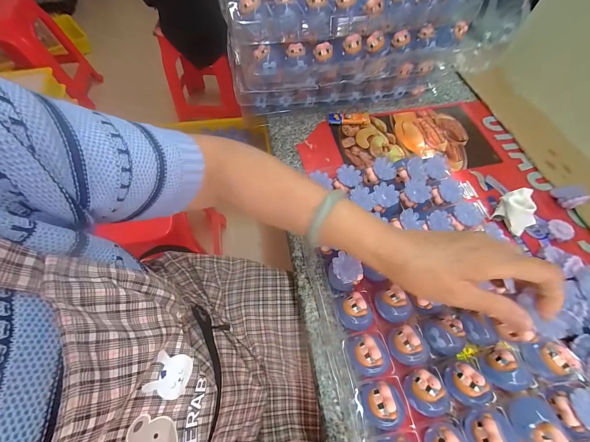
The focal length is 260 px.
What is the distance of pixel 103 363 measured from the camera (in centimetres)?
15.6

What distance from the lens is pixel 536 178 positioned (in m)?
0.449

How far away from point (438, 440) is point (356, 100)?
0.513 meters

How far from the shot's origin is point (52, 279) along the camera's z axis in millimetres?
161

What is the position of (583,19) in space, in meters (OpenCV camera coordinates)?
(0.749, -0.526, 0.670)

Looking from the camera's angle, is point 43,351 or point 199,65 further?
point 199,65

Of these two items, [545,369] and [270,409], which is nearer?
[545,369]

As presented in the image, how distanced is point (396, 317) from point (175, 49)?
153.5 centimetres

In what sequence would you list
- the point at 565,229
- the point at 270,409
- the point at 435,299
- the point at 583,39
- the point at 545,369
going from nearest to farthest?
the point at 435,299 < the point at 545,369 < the point at 565,229 < the point at 270,409 < the point at 583,39

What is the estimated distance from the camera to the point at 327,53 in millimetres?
409

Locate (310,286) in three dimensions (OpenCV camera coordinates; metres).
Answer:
(0.022, 0.088, 0.350)

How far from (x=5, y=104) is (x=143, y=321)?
0.159m

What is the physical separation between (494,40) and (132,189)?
801mm

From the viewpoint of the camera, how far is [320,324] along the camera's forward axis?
32.7 cm

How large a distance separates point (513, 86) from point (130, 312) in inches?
32.48

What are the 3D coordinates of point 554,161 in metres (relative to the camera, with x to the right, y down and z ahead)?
(0.472, -0.109, 0.469)

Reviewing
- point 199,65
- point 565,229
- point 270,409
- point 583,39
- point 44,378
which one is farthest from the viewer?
point 199,65

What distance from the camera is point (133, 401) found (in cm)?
18.6

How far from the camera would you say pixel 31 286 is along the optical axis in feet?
0.497

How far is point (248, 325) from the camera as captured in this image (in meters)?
0.397

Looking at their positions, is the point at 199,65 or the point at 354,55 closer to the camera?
the point at 354,55

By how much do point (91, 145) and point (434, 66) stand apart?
55.7 centimetres

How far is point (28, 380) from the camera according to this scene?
143 mm
